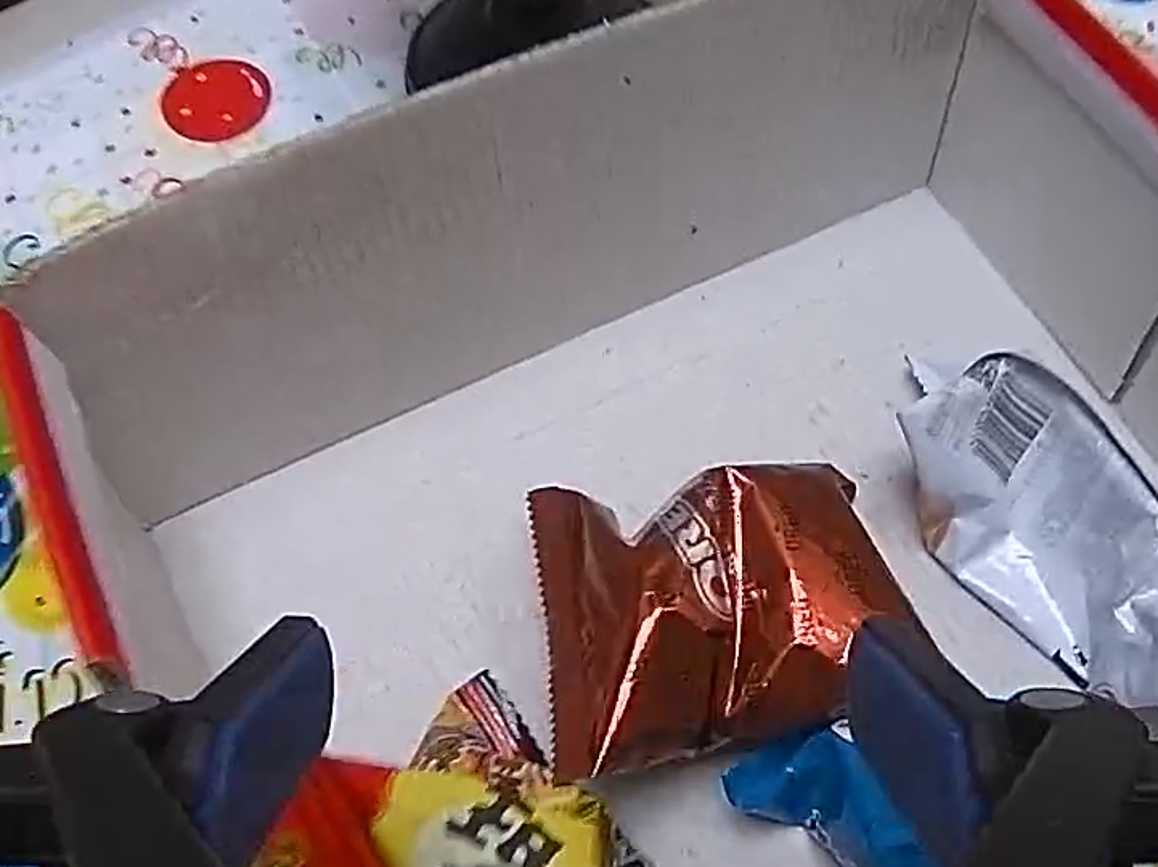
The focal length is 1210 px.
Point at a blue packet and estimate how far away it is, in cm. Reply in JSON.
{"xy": [823, 818], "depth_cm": 25.9}
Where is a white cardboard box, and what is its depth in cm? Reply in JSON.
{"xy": [542, 199], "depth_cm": 31.1}
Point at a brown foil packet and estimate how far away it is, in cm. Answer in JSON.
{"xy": [702, 617], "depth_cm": 25.7}
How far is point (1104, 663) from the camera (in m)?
0.287
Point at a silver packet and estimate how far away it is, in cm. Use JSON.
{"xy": [1072, 537], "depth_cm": 29.9}
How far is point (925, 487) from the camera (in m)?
0.307
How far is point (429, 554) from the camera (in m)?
0.322
